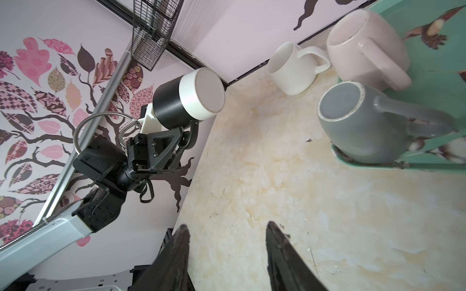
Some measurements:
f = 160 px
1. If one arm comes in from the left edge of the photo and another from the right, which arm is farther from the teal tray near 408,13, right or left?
Left.
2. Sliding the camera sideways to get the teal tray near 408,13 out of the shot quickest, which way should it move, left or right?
Left.
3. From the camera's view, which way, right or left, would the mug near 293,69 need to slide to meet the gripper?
Left.
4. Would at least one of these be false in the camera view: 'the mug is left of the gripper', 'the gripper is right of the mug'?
Yes.
